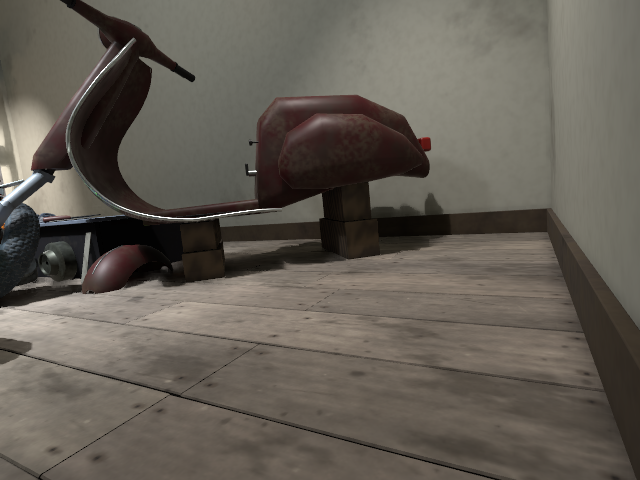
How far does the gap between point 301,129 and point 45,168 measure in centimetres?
87.9

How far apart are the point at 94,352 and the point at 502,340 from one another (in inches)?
28.44

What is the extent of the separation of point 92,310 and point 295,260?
0.716 m

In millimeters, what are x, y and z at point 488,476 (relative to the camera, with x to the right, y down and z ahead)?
(146, 205, 323)

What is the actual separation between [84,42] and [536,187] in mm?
3314

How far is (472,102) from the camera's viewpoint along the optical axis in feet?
5.458

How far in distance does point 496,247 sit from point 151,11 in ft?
8.633

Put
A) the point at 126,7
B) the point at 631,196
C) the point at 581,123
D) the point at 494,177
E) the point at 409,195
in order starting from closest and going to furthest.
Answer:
the point at 631,196, the point at 581,123, the point at 494,177, the point at 409,195, the point at 126,7

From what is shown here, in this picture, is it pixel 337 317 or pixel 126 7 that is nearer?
pixel 337 317

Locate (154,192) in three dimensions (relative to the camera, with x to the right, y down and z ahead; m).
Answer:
(-1.231, -0.353, 2.770)

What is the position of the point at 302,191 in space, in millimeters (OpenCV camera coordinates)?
(-66, -184, 1412)

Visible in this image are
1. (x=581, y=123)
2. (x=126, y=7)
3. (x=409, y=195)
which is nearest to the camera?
(x=581, y=123)

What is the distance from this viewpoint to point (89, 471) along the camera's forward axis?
0.376 metres

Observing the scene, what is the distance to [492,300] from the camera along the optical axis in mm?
776

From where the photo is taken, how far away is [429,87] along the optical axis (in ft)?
5.709

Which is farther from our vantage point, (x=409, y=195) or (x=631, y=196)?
(x=409, y=195)

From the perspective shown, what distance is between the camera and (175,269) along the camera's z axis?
5.118 ft

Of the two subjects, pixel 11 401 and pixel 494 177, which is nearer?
pixel 11 401

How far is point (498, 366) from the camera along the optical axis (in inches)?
19.83

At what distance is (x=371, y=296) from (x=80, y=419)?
0.604 meters

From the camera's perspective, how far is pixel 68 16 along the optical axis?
9.631 ft

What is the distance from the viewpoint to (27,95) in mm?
3393

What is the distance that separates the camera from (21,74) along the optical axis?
3387 millimetres
